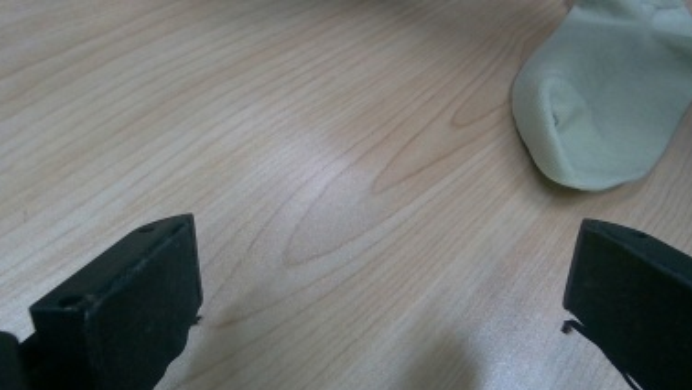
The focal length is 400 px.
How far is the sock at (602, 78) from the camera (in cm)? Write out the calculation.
Physical size ~ 7.2 cm
Endpoints: (549, 36), (671, 133)
Size in pixels = sqrt((671 - 549)**2 + (133 - 36)**2) = 156 px
Depth = focal length * physical size / size in pixels = 400 * 7.2 / 156 = 18.5 cm
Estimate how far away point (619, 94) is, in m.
0.18
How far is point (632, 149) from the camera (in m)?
0.16
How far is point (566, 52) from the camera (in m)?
0.18
